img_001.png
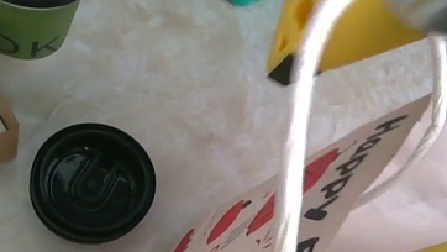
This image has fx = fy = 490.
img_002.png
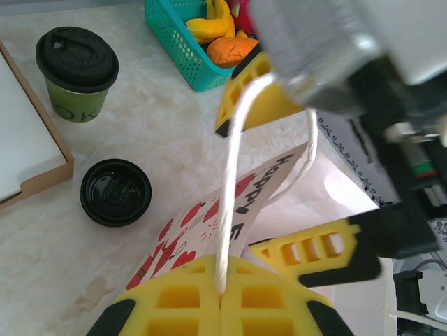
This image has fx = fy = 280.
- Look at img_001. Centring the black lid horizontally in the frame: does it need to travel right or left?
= right
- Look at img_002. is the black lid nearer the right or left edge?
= left
